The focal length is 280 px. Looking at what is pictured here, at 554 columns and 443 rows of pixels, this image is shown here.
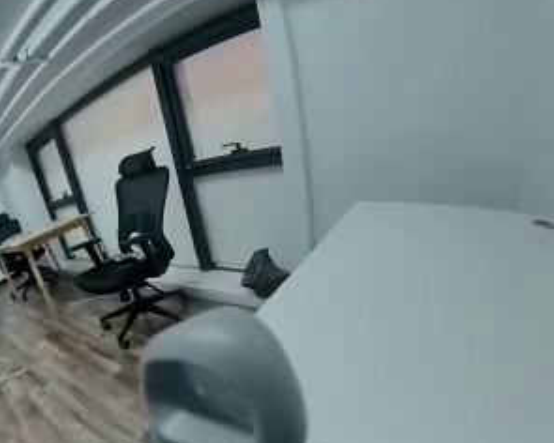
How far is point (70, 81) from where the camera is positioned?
196.4cm

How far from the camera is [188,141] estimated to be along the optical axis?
2059mm

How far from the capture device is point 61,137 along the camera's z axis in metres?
2.678

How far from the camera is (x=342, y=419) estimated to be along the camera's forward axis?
187 millimetres

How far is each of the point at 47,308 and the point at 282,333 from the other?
3000 mm

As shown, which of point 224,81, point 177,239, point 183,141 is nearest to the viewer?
point 224,81

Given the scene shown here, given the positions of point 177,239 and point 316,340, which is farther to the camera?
point 177,239

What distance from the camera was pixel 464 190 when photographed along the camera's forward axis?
3.801ft

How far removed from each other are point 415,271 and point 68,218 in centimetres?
307.5

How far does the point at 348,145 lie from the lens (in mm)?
1340

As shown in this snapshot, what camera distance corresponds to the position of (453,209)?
76.3cm

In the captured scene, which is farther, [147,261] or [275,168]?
[275,168]

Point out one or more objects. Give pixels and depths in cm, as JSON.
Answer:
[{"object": "white table", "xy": [470, 350], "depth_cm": 24.7}]

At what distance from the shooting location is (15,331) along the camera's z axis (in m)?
1.790

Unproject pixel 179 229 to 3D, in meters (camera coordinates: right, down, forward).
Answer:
(-0.809, 0.046, 2.319)

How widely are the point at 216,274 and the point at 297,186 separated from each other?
3.531 ft

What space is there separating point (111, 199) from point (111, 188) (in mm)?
126

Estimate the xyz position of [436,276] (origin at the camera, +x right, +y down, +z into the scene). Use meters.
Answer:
(0.241, 0.070, 0.406)
